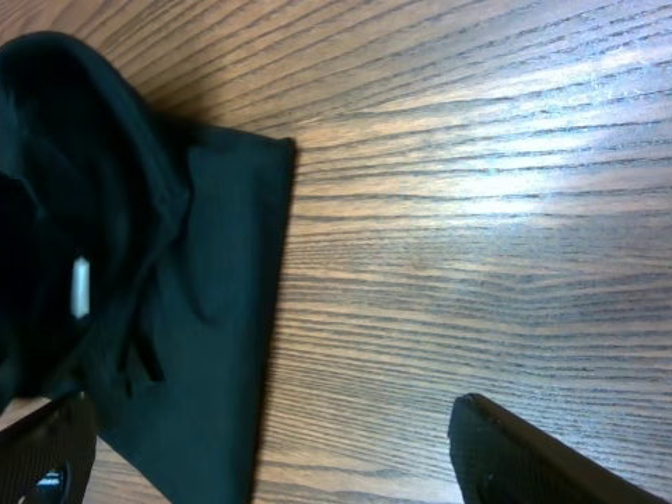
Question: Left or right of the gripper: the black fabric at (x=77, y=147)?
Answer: Left

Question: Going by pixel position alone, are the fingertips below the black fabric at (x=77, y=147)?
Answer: Yes

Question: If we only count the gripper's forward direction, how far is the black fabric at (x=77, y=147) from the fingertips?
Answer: 0.139 m

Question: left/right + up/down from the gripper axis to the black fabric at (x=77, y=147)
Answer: Left: 0.091 m / up: 0.027 m

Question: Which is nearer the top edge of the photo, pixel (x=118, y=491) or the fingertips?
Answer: The fingertips

